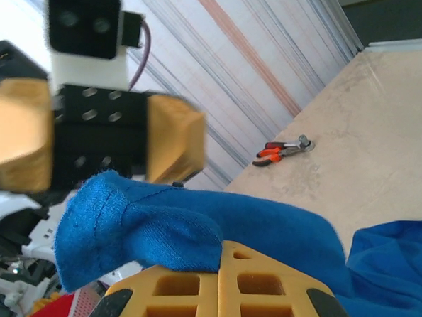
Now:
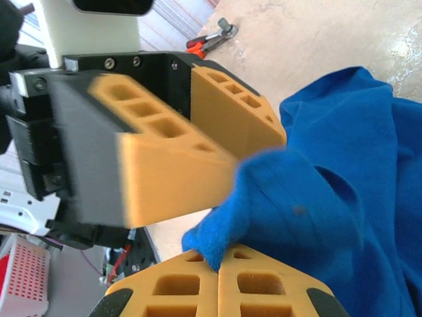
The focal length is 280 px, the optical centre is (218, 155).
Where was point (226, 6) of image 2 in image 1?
[305, 120]
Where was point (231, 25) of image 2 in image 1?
[309, 141]
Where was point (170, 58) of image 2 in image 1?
moved
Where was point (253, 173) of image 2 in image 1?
moved
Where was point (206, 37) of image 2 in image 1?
[285, 144]
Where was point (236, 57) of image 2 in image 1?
[311, 170]
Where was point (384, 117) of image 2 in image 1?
out of view
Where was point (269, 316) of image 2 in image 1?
on the gripper
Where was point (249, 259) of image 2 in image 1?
on the gripper
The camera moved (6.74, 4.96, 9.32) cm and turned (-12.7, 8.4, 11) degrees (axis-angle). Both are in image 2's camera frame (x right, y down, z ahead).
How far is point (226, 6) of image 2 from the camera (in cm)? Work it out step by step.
Same point in image 1: (305, 120)
Lens distortion: small
Corrected for the turn = (305, 120) rotated by (12.7, -8.4, -11) degrees = (251, 44)
Parallax in y = 44 - 6 = 38 px
Pixels from centre = 44 - 155 = -111 px
Depth = (focal length * move down - pixels from centre * move ahead) / parallax = (280 * 4.96 - (-111) * 9.32) / 38 = (1388.8 - (-1034.52)) / 38 = 2423.32 / 38 = 63.8 cm
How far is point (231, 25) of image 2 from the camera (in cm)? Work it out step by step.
Same point in image 1: (309, 141)
Lens distortion: small
Corrected for the turn = (309, 141) rotated by (12.7, -8.4, -11) degrees = (258, 65)
Parallax in y = 65 - 25 = 40 px
Pixels from centre = 65 - 155 = -90 px
Depth = (focal length * move down - pixels from centre * move ahead) / parallax = (280 * 4.96 - (-90) * 9.32) / 40 = (1388.8 - (-838.8)) / 40 = 2227.6 / 40 = 55.7 cm
